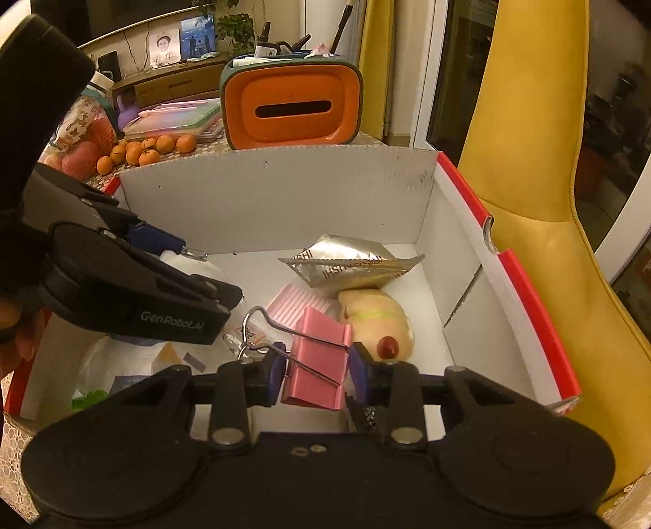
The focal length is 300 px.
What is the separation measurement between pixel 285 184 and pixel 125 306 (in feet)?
0.579

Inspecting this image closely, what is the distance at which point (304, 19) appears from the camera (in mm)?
1135

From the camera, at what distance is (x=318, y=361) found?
130 mm

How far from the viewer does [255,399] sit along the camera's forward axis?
90 mm

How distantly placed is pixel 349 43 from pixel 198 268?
1519mm

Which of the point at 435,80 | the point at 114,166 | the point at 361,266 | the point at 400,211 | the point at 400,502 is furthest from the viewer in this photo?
the point at 435,80

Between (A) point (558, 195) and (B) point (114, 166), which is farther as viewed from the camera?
(B) point (114, 166)

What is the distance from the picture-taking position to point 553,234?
0.299 meters

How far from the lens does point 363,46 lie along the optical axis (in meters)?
1.087

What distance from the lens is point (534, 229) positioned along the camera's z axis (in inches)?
12.20

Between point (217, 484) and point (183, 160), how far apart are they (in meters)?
0.230

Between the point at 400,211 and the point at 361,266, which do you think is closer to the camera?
the point at 361,266

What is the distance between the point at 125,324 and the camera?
0.301 feet

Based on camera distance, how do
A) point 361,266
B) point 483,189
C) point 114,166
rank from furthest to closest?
point 114,166 > point 483,189 > point 361,266

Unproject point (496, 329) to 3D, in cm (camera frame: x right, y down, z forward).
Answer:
(10.7, 3.1, 15.9)

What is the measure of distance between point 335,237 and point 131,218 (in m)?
0.147

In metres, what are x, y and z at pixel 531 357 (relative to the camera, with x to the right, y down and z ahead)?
(0.108, 0.040, 0.123)

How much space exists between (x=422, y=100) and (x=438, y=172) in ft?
4.367

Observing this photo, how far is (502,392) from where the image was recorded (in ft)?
0.231

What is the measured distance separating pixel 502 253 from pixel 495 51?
1.030ft

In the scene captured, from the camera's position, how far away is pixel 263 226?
26.9 centimetres

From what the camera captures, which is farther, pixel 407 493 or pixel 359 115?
pixel 359 115

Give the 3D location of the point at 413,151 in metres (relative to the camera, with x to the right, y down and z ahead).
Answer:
(0.076, -0.101, 0.220)
